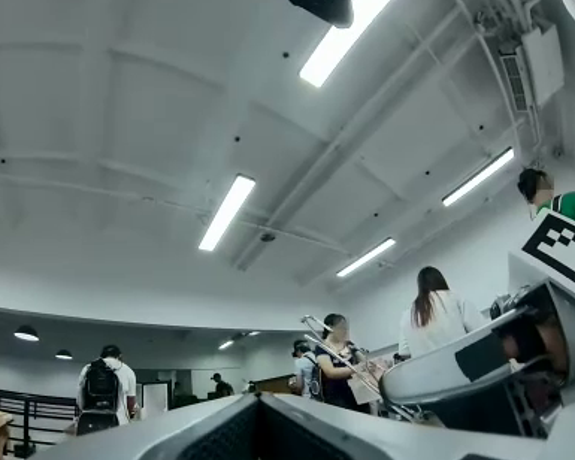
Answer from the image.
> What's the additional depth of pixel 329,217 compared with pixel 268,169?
0.88 meters
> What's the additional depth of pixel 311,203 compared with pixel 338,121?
0.95 meters
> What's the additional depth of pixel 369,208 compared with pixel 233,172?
0.93 meters
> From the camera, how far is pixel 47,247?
2.28 meters
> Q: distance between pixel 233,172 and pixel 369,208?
2.31 meters
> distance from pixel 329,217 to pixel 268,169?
1.42 meters
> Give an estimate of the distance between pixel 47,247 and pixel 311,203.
4.14 meters
